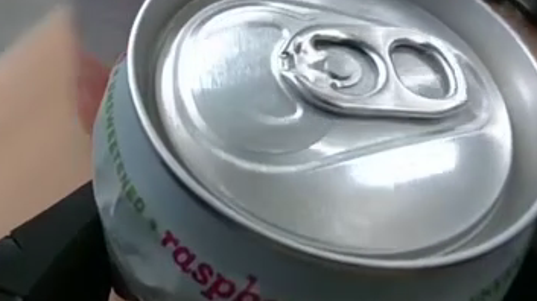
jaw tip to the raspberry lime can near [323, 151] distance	44 mm
